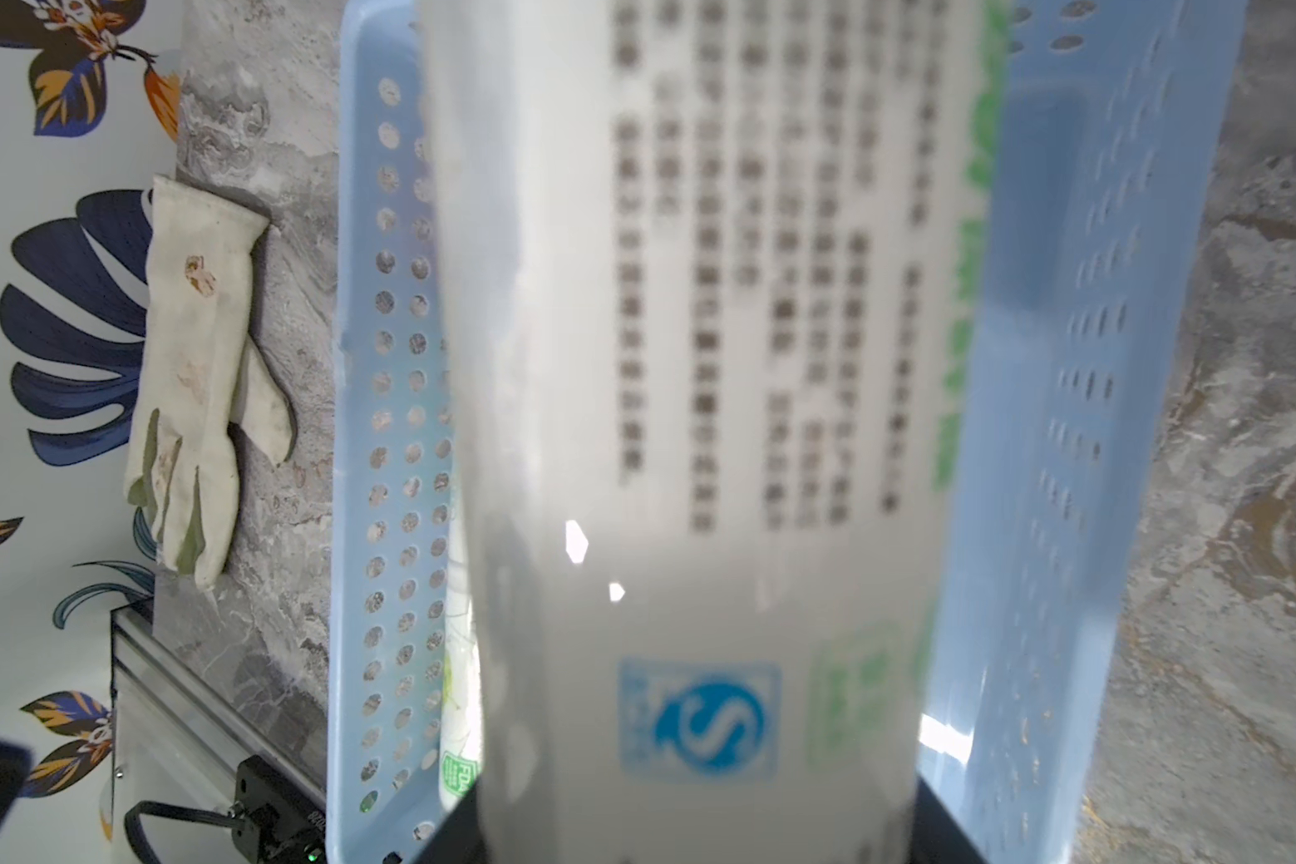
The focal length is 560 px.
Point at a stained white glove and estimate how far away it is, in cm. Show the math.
Position in the image: (199, 385)
Edges: (197, 583), (233, 205)
Apparent span = sqrt((233 - 197)^2 + (583 - 205)^2) = 380 px
True span: about 24.2 cm
Depth = focal length * true span / apparent span = 560 * 24.2 / 380 = 35.7 cm
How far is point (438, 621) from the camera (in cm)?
26.2
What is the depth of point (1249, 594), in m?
0.17
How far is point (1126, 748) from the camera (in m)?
0.19
